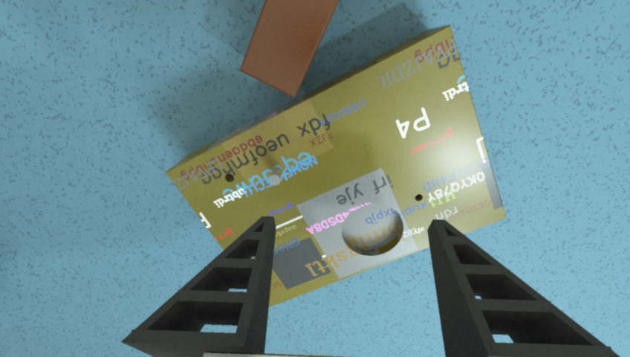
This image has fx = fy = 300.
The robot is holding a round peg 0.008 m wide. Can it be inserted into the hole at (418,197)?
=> No
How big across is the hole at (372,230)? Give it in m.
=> Approximately 0.034 m
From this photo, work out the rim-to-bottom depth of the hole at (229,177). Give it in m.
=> Approximately 0.006 m
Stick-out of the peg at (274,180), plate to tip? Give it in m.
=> Approximately 0.010 m
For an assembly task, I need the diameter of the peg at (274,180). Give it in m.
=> Approximately 0.006 m
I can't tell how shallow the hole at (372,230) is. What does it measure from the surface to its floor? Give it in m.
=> Approximately 0.006 m
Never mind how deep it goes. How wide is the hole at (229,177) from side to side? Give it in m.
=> Approximately 0.005 m
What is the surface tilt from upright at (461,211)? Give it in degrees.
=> Approximately 90 degrees
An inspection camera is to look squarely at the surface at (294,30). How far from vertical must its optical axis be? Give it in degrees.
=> Approximately 0 degrees
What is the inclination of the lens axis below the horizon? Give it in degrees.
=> Approximately 67 degrees
